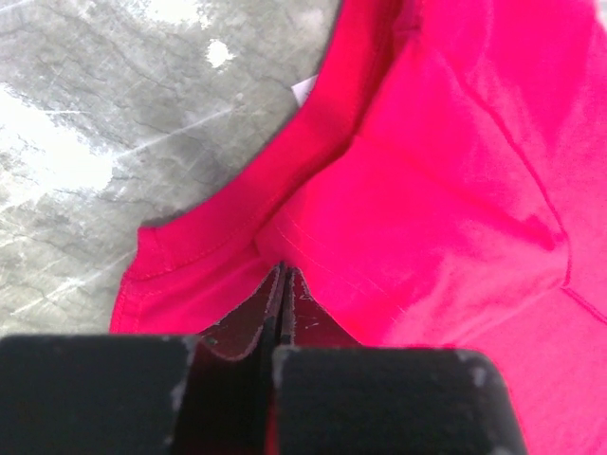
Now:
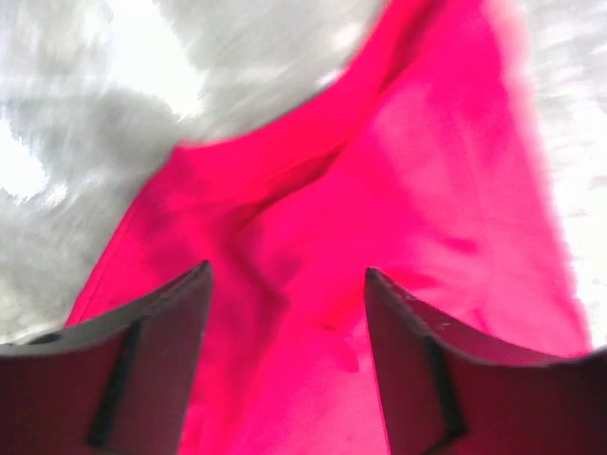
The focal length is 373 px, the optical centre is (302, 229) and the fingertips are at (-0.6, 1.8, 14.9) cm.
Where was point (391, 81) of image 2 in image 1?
[390, 63]
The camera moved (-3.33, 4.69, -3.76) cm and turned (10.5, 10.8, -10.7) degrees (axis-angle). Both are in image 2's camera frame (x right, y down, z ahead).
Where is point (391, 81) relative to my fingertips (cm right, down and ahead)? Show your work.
Same point in image 1: (390, 63)
Lens distortion: small
Corrected for the turn = (390, 63) rotated by (-10.5, -10.8, 10.7) degrees = (336, 154)
Shift in y = 154 − 81 = 73 px
Pixels from centre = 154 − 229 = -75 px
Depth = (focal length × move down − pixels from centre × move ahead) ÷ shift = (373 × 4.69 − (-75) × (-3.76)) ÷ 73 = (1749.37 − 282) ÷ 73 = 1467.37 ÷ 73 = 20.1 cm
Right of the camera = (x − centre x) × depth ÷ focal length = (391 − 302) × 20.1 ÷ 373 = 4.8 cm
Down from the camera = (y − centre y) × depth ÷ focal length = (81 − 229) × 20.1 ÷ 373 = -8.0 cm
Offset = (right, down, depth) − fingertips = (4.8, -8.0, 20.1) − (-0.6, 1.8, 14.9) = (5.4, -9.8, 5.2) cm
Is that point where the fingertips would close? no
